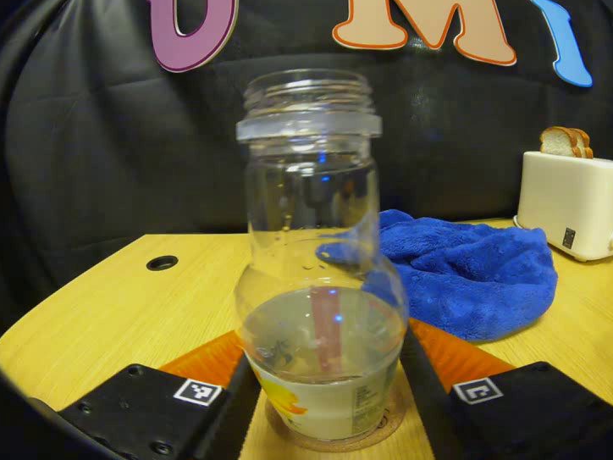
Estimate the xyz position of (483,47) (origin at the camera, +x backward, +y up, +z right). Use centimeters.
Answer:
(-28.3, 34.9, 29.1)

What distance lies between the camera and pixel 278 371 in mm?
83

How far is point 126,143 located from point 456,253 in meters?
0.534

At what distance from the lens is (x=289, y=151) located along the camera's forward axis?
73 mm

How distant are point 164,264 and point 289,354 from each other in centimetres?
36.8

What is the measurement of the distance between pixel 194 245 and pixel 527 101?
2.234ft

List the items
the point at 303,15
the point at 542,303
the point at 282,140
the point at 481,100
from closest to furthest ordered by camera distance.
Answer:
the point at 282,140, the point at 542,303, the point at 303,15, the point at 481,100

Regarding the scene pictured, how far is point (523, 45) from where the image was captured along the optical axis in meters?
0.264

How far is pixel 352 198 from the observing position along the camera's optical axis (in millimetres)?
78

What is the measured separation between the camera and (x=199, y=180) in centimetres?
43.0

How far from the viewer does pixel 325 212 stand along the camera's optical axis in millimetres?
78

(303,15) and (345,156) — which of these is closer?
(345,156)

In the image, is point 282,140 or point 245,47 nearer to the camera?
point 282,140

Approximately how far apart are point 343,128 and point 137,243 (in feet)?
1.747

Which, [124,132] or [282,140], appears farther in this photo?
[124,132]

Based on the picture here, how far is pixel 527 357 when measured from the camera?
13.5 centimetres

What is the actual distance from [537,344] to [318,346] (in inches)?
8.13

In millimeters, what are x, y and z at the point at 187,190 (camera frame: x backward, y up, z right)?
(-439, 75, -210)

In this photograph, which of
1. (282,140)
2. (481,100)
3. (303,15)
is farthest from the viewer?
(481,100)

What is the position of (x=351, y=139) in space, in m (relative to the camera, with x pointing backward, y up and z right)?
(-0.073, 0.029, 0.013)

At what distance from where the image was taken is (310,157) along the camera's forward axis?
0.239 ft

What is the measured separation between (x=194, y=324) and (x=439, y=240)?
259 mm

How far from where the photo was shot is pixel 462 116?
1.151ft
